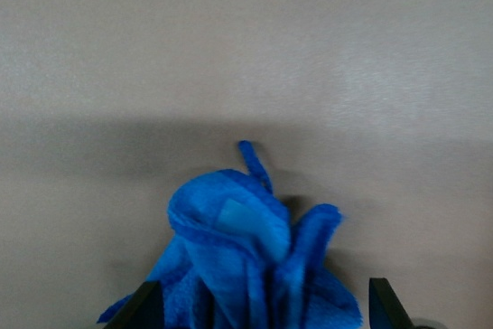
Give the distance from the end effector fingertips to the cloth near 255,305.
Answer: 21 mm
